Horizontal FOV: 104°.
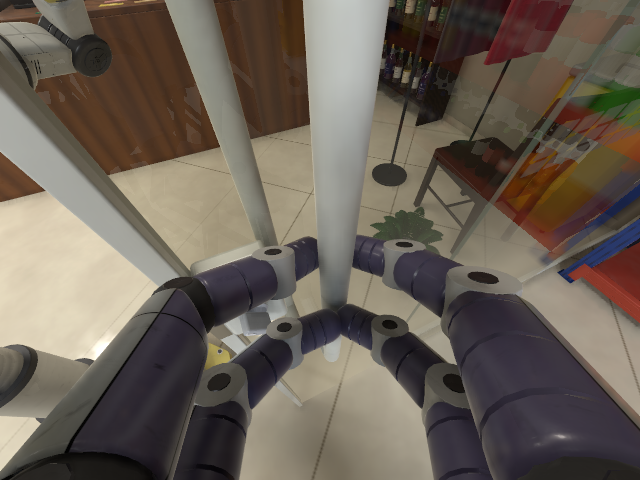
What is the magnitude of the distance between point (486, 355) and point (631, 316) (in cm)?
190.2

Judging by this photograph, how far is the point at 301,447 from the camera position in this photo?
3.340 ft

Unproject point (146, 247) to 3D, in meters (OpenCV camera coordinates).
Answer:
(-0.109, 0.005, 0.156)

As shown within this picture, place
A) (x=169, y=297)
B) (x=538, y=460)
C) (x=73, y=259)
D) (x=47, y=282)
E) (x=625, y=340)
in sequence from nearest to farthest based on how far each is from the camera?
(x=538, y=460) < (x=169, y=297) < (x=625, y=340) < (x=47, y=282) < (x=73, y=259)

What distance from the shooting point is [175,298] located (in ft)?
0.323

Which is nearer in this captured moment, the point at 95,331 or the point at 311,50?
the point at 311,50

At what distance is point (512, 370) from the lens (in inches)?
2.46

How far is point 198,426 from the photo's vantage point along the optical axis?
10.9cm

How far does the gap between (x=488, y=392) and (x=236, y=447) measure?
0.342 feet

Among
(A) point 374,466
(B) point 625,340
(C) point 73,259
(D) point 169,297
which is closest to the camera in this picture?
(D) point 169,297

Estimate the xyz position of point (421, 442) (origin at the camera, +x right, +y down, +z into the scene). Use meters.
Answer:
(0.413, 0.824, 1.017)

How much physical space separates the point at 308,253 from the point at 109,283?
1.856 metres

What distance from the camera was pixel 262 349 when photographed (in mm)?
155

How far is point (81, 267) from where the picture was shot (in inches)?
62.26

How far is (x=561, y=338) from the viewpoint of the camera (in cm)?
7.4

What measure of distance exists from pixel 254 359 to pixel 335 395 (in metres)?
1.167

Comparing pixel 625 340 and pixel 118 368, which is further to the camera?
pixel 625 340

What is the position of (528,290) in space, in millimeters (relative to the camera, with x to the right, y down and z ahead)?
(1172, 284, 1405)

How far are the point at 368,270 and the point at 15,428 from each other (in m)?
1.814

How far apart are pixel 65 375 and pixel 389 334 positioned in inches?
32.44

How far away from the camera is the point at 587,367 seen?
0.207 feet

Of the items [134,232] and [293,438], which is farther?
[293,438]

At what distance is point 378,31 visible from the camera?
69mm
